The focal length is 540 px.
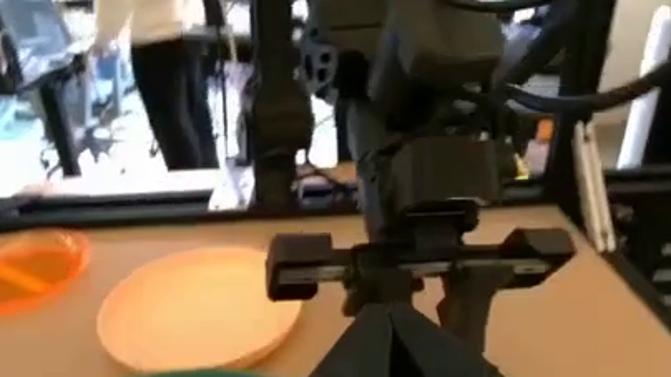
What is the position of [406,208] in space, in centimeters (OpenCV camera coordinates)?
(3.8, 1.1, 29.4)

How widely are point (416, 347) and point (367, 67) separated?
30.1 centimetres

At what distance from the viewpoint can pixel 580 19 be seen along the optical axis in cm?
58.5

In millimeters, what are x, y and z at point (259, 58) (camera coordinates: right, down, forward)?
(-81, -137, 584)

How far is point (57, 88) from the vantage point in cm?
203.1

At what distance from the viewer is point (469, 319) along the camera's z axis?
30.6 cm

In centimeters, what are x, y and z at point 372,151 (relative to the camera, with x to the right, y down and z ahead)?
(2.3, -2.2, 33.8)

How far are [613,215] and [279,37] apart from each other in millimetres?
465

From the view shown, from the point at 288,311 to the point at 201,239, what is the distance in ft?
0.598

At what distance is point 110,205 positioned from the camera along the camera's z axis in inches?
27.26

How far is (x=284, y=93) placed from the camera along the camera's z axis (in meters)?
0.607

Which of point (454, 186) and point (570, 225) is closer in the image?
point (454, 186)

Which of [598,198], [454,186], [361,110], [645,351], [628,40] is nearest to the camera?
[454,186]

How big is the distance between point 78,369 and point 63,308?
101mm

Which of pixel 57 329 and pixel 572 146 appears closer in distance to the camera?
pixel 57 329

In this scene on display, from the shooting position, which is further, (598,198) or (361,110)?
(598,198)

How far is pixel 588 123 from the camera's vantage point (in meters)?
0.633

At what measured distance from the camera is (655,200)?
2.208 ft

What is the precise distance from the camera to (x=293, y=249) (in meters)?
0.286

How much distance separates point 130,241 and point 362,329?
1.938ft

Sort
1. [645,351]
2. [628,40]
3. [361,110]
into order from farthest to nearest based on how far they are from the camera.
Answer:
[628,40] > [645,351] > [361,110]

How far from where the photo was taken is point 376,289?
0.958 feet

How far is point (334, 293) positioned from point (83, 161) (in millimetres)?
2089
